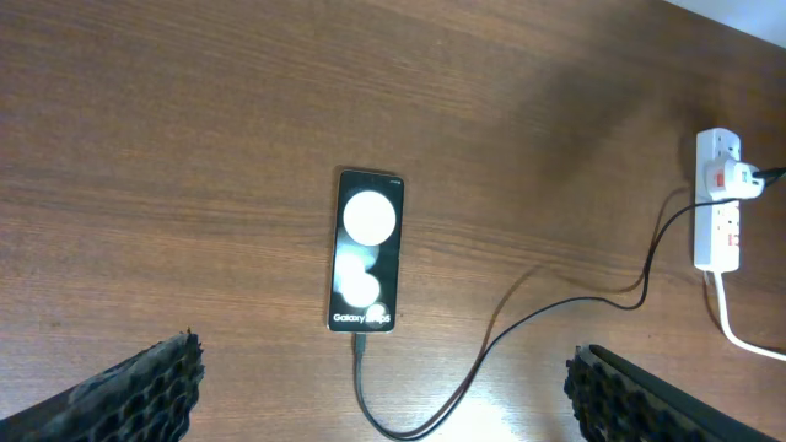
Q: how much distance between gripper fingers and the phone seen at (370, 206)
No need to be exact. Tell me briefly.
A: About 0.33 m straight-line.
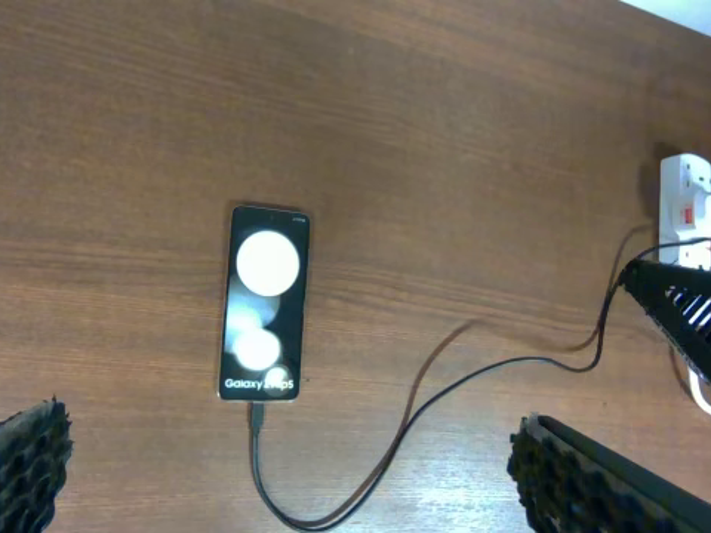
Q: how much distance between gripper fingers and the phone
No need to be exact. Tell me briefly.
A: About 0.32 m straight-line.
